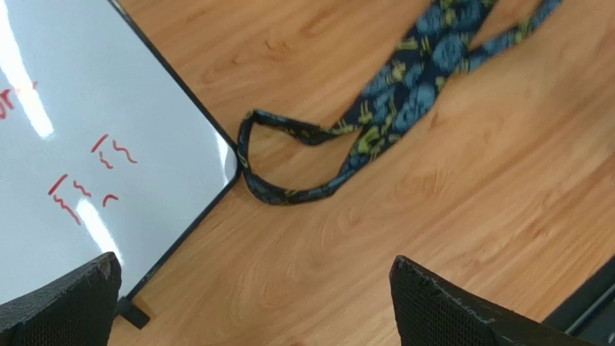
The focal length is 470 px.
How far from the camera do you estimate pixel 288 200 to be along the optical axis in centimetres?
42.5

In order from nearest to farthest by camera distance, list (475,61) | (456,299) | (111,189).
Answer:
(456,299) < (111,189) < (475,61)

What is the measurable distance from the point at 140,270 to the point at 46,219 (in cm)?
8.3

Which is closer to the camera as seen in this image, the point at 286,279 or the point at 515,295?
the point at 286,279

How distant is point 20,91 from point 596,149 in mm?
529

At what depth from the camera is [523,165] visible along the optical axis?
1.593 ft

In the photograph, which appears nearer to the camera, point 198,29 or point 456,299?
point 456,299

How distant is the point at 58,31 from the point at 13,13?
3.0cm

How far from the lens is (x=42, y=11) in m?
0.320

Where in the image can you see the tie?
(405,66)

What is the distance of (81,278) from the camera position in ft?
0.367

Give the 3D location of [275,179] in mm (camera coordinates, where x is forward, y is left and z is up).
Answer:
(442, 32, -7)

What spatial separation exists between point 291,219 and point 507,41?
11.94 inches

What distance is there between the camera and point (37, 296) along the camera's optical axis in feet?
0.325

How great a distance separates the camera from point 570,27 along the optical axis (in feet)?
1.817

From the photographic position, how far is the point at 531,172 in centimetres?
48.4

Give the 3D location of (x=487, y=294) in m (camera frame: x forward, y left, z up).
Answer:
(0.434, -0.162, -0.111)

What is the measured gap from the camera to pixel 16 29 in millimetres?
310
